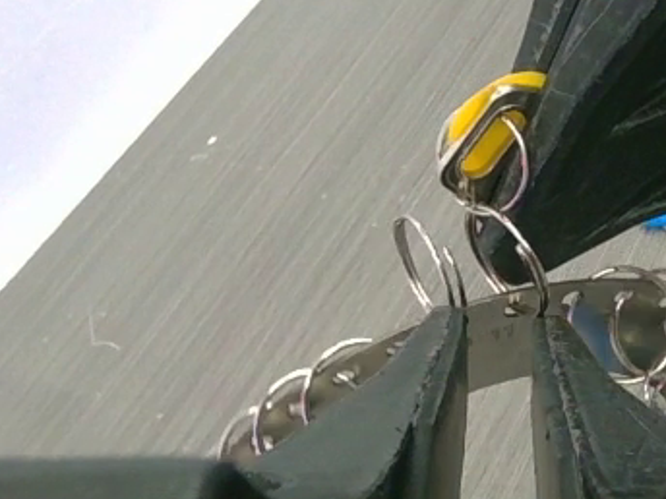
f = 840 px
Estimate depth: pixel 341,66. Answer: 0.613 m
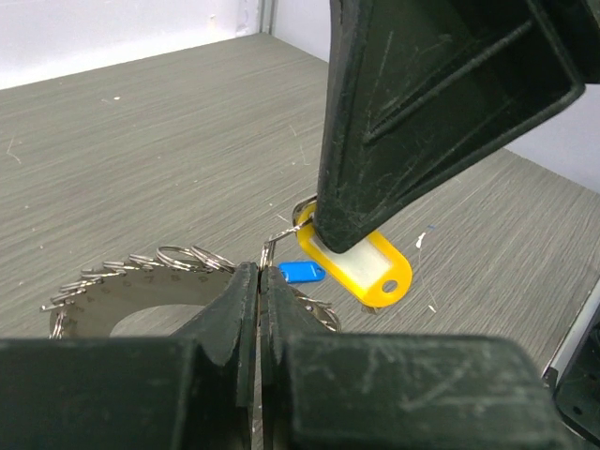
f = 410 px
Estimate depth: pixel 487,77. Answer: 0.115 m
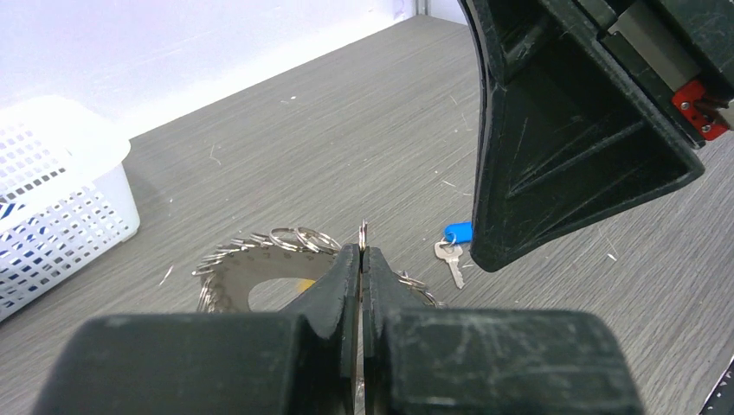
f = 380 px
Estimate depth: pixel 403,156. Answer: 0.464 m
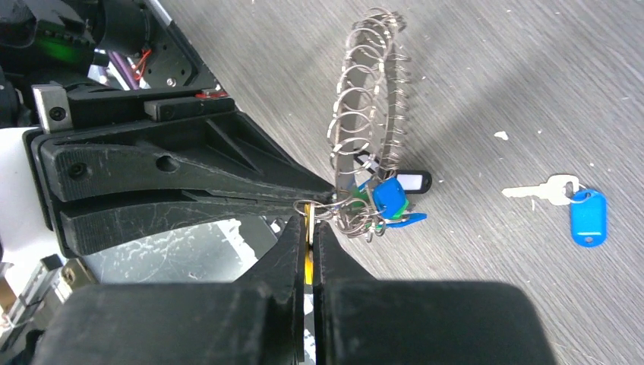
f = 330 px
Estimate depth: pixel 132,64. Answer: 0.422 m
